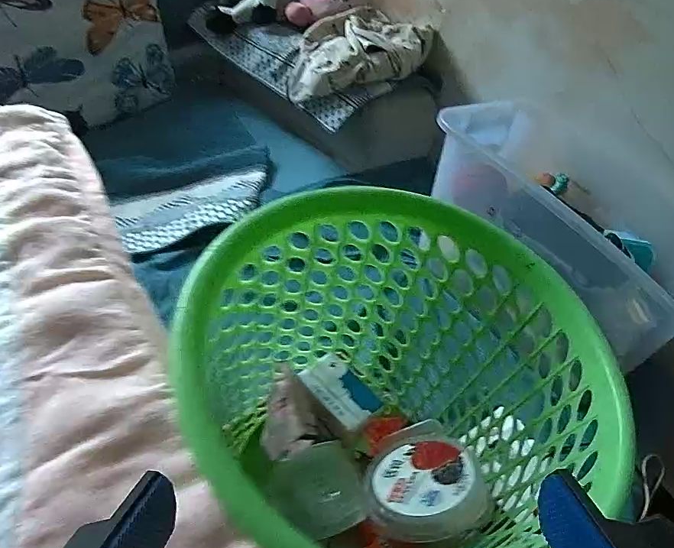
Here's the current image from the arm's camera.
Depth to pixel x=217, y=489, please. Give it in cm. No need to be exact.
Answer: 16 cm.
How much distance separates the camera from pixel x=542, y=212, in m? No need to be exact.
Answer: 0.54 m.
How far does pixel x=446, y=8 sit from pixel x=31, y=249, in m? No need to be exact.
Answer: 0.92 m.
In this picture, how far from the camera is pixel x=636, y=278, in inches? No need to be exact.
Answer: 18 in.
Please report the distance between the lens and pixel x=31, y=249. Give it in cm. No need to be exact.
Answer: 25 cm.
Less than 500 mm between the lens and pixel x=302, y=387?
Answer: Yes.
